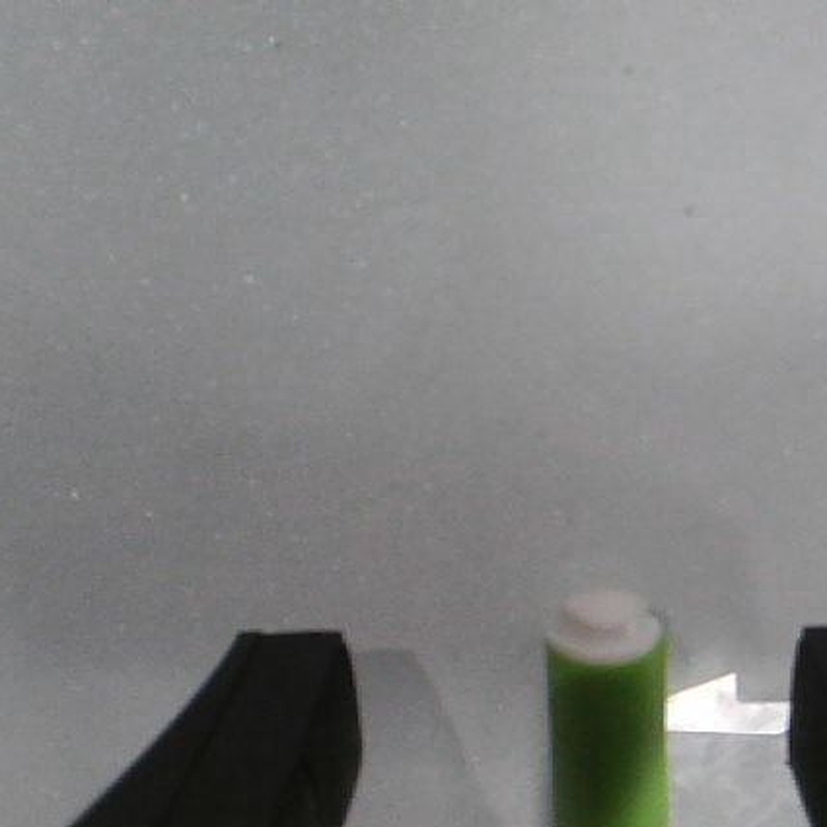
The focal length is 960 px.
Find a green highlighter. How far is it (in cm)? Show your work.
Location: (608, 779)
Endpoints: (551, 761), (668, 761)
Apparent size = 668 - 551 = 117 px
Physical size ≈ 1.6 cm
Depth = focal length * physical size / apparent size = 960 * 1.6 / 117 = 13.1 cm
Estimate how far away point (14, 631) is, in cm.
12.7
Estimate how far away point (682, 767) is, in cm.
13.3
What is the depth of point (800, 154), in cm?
11.9
